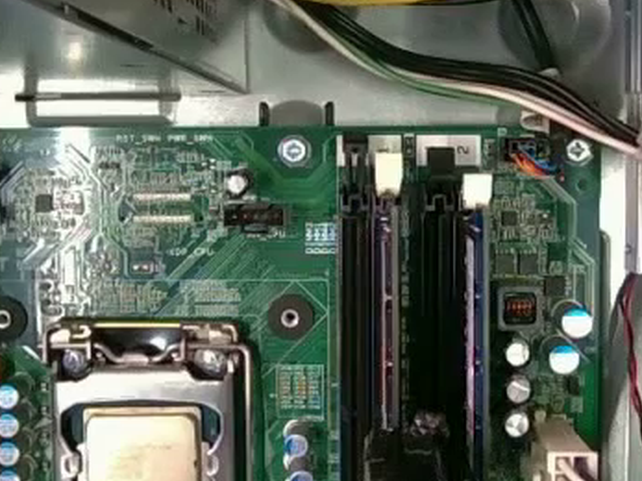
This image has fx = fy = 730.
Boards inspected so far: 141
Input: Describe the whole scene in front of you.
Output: I see the inside of a metal computer case with a green circuit board mounted in it. A processor sits in a metal frame at the lower left, with memory slots to its right, some of them filled. Black, white and green wires run across the top right.
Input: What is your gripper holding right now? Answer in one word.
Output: Nothing
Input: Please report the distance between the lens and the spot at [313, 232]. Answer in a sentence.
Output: It's 0.190m away.
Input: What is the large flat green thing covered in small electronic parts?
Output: It is a computer motherboard.
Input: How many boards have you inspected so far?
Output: 141 boards
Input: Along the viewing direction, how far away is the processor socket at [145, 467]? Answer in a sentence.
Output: It's roughly 0.195m from the lens.
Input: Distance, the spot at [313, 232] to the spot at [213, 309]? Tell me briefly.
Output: About 0.033m.
